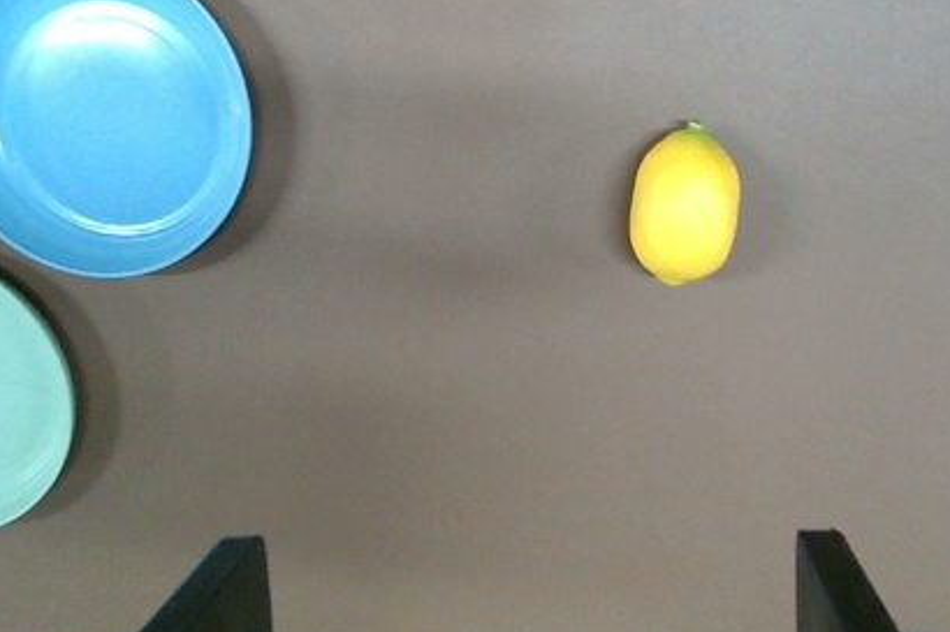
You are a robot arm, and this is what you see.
left or right to line up w/ the lemon at (684,204)?
right

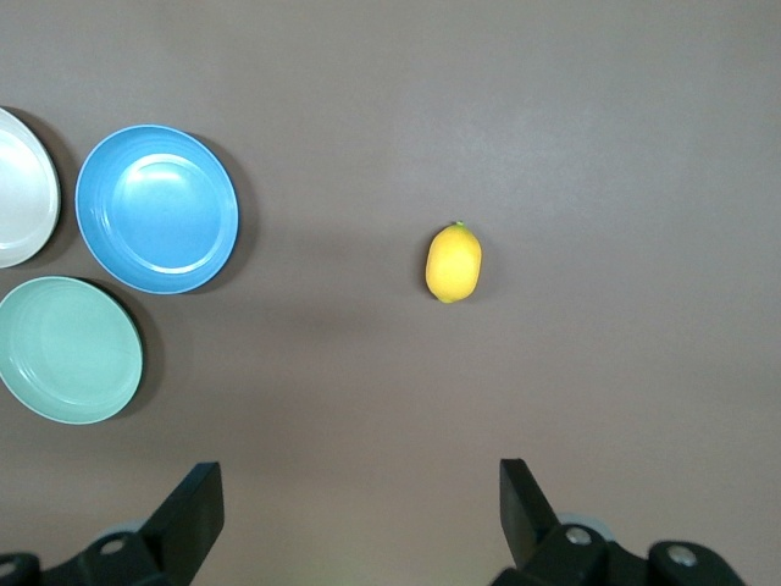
left or right to line up w/ the lemon at (454,253)?
right

